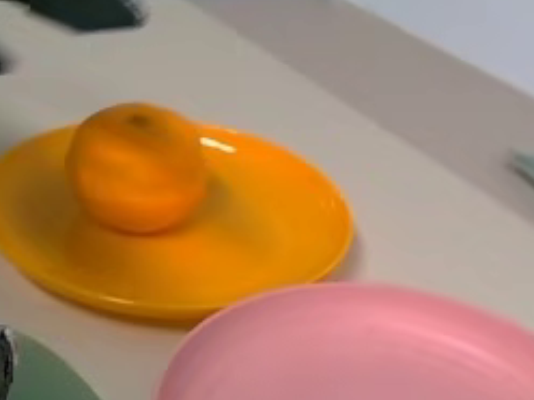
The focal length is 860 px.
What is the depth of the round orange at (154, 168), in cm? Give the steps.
True size ≈ 7.4 cm
Edge pixels: (67, 168), (205, 168)
Apparent size = 205 - 67 = 138 px
Depth = focal length · true size / apparent size = 860 · 7.4 / 138 = 46.1 cm
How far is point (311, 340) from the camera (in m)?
0.392
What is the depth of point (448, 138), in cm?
64.2
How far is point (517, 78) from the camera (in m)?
0.759
